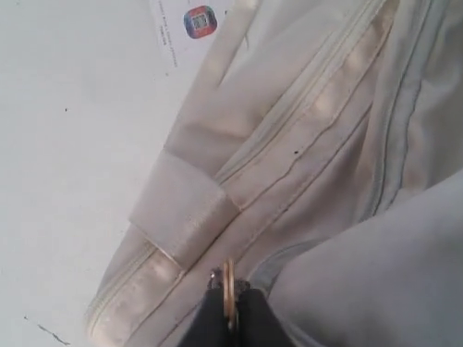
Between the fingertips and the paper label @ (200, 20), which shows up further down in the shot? The fingertips
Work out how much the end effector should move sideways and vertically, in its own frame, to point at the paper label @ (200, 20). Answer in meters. Left 0.023 m, then up 0.079 m
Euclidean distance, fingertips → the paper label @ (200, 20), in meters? Around 0.295 m
